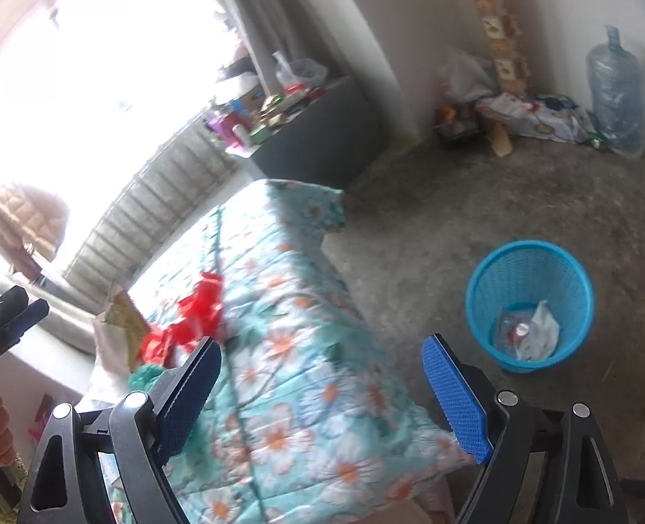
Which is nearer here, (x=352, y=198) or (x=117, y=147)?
(x=352, y=198)

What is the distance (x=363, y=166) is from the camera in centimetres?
121.9

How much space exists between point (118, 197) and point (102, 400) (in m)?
2.175

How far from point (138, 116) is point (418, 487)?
8.017 feet

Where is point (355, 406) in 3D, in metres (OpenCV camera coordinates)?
(0.027, 0.116, 0.209)

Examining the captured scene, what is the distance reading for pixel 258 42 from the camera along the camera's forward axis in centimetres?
98.3

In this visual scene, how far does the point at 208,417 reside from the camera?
252 mm

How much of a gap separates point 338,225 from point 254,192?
9.90 inches

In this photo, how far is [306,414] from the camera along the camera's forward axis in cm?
21.6

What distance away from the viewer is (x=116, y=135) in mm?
1618

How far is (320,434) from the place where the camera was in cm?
19.9

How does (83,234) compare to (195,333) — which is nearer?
(195,333)

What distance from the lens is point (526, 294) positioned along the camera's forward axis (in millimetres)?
537

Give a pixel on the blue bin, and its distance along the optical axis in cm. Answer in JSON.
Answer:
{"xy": [529, 304], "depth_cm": 54.4}

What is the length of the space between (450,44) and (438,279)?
1112 millimetres

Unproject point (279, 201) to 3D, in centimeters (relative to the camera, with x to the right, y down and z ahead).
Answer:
(-7.4, -10.6, 49.2)

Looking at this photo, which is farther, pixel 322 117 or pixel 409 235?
pixel 322 117

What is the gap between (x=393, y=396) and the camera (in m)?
0.263
